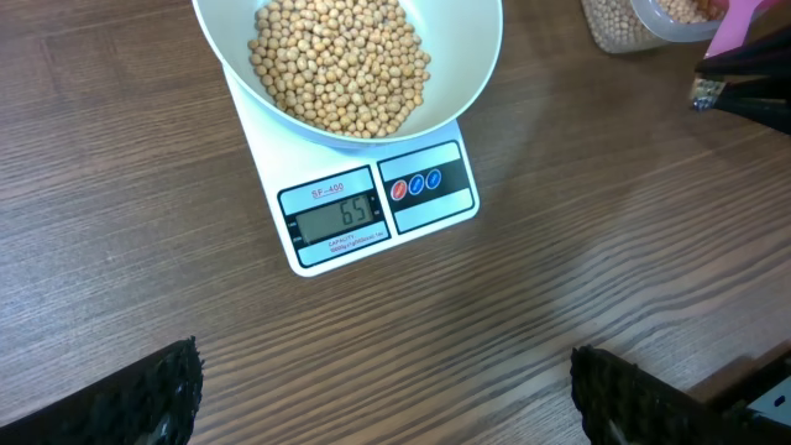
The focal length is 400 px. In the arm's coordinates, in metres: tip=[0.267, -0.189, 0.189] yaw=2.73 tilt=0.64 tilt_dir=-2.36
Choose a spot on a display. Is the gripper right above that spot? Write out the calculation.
Display: at (339, 216)
Where the gripper would land: (320, 304)
Offset right in the picture ≈ 0.009 m
Offset up in the picture ≈ 0.062 m
Picture right, in the arm's axes = (cos(yaw), sin(yaw)) = (cos(2.73), sin(2.73)) = (-0.916, 0.400)
Picture up, in the arm's axes = (-sin(yaw), cos(yaw)) = (-0.400, -0.916)
Move = offset right · picture right + offset up · picture up = 0.009 · (-0.916, 0.400) + 0.062 · (-0.400, -0.916) = (-0.033, -0.053) m
Target = tip + move = (0.267, -0.189) + (-0.033, -0.053) = (0.234, -0.242) m
Length of the move = √((-0.033)² + (-0.053)²) = 0.062 m
Lined up (within 0.02 m)? 0.062 ≥ 0.02, so no
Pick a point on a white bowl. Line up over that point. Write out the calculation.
White bowl: at (457, 24)
Where the gripper would land: (320, 304)
Offset right in the picture ≈ 0.079 m
Offset up in the picture ≈ 0.188 m
Picture right, in the arm's axes = (cos(yaw), sin(yaw)) = (cos(2.73), sin(2.73)) = (-0.916, 0.400)
Picture up, in the arm's axes = (-sin(yaw), cos(yaw)) = (-0.400, -0.916)
Move = offset right · picture right + offset up · picture up = 0.079 · (-0.916, 0.400) + 0.188 · (-0.400, -0.916) = (-0.148, -0.141) m
Target = tip + move = (0.267, -0.189) + (-0.148, -0.141) = (0.119, -0.330) m
Length of the move = √((-0.148)² + (-0.141)²) = 0.204 m
Lined up before the move (within 0.02 m)? 0.204 ≥ 0.02, so no
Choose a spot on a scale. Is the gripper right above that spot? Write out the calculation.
Scale: at (359, 199)
Where the gripper would land: (320, 304)
Offset right in the picture ≈ 0.023 m
Offset up in the picture ≈ 0.074 m
Picture right, in the arm's axes = (cos(yaw), sin(yaw)) = (cos(2.73), sin(2.73)) = (-0.916, 0.400)
Picture up, in the arm's axes = (-sin(yaw), cos(yaw)) = (-0.400, -0.916)
Move = offset right · picture right + offset up · picture up = 0.023 · (-0.916, 0.400) + 0.074 · (-0.400, -0.916) = (-0.051, -0.059) m
Target = tip + move = (0.267, -0.189) + (-0.051, -0.059) = (0.216, -0.248) m
Length of the move = √((-0.051)² + (-0.059)²) = 0.078 m
Lined up (within 0.02 m)? 0.078 ≥ 0.02, so no
